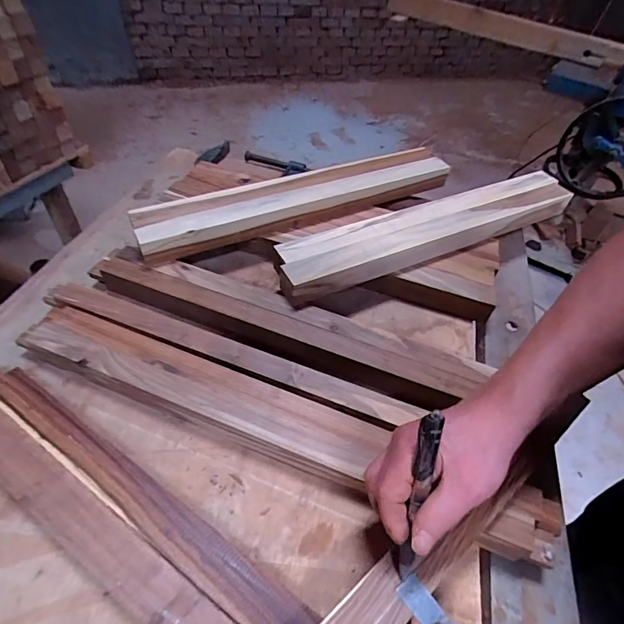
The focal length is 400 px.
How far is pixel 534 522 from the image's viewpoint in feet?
1.241

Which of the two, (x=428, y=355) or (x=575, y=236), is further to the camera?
(x=575, y=236)

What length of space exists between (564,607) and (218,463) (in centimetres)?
35.7

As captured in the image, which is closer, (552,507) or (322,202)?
(552,507)

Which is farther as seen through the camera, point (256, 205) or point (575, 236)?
point (575, 236)

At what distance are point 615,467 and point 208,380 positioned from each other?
54.62 inches

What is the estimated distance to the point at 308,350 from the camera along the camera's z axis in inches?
19.64

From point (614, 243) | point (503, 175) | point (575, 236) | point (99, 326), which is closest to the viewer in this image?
point (614, 243)

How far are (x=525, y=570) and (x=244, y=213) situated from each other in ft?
1.762

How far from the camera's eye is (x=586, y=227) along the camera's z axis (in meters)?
1.775

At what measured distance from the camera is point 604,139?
1156 millimetres

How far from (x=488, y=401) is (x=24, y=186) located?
0.854 metres

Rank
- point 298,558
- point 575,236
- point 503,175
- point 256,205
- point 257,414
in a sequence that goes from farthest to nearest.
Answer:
point 503,175
point 575,236
point 256,205
point 257,414
point 298,558

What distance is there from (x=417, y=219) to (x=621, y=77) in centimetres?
111.3

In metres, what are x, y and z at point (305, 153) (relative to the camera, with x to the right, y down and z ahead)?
(-0.037, -0.899, 2.282)

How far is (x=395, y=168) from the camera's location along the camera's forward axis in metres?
0.706

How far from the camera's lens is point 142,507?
0.362 meters

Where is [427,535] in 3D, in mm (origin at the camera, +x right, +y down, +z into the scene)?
(79, 152, 273)

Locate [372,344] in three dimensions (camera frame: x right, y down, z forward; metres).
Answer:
(0.076, 0.040, 0.499)

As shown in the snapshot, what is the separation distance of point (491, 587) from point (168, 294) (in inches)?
19.00

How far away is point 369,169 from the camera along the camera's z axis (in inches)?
27.51

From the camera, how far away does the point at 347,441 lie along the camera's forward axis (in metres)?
0.413

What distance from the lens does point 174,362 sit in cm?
45.8
